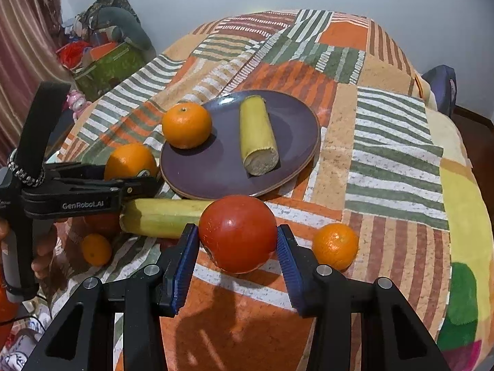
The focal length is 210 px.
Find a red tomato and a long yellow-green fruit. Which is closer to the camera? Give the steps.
Red tomato: pixel (238, 233), depth ≈ 10.5 cm
Long yellow-green fruit: pixel (163, 217), depth ≈ 16.4 cm
Comparison: 10.5 < 16.4
Answer: red tomato
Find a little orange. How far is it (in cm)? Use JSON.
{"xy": [335, 245], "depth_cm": 13.1}
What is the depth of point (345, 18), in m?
0.425
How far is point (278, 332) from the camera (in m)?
0.118
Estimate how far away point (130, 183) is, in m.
0.173
